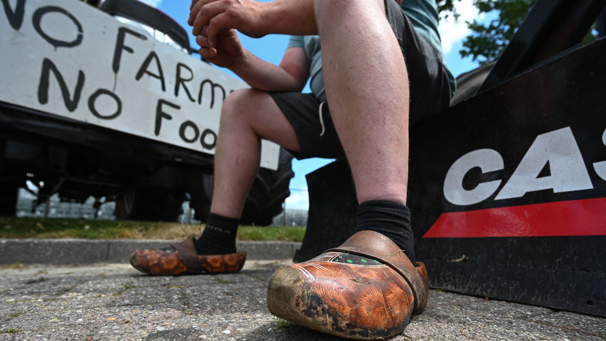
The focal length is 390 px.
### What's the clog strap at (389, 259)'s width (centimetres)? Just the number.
3.0

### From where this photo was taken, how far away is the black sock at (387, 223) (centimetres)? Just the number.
59.3

